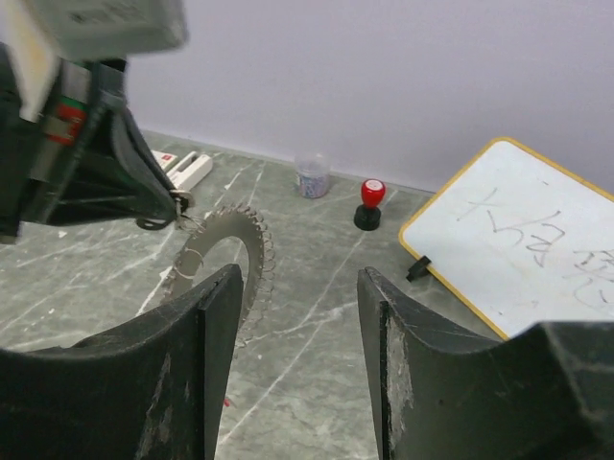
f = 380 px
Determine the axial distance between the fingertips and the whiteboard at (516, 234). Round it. about 8 inches
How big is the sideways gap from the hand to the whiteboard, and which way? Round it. 10 inches right
